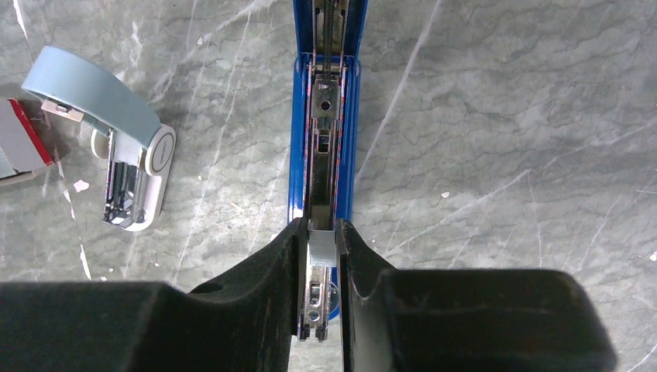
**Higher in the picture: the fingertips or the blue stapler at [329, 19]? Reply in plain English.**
The blue stapler at [329, 19] is higher in the picture.

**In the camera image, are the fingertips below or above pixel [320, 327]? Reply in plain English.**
In the camera image, the fingertips are above pixel [320, 327].

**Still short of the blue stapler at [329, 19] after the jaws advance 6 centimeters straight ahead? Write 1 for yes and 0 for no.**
0

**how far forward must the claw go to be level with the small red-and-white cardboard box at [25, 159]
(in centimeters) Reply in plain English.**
The small red-and-white cardboard box at [25, 159] lies ahead of the gripper tips, along the gripper axis, by 3.1 centimeters.

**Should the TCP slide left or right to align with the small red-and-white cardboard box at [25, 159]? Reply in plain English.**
The side of the gripper that the small red-and-white cardboard box at [25, 159] is on is the left.

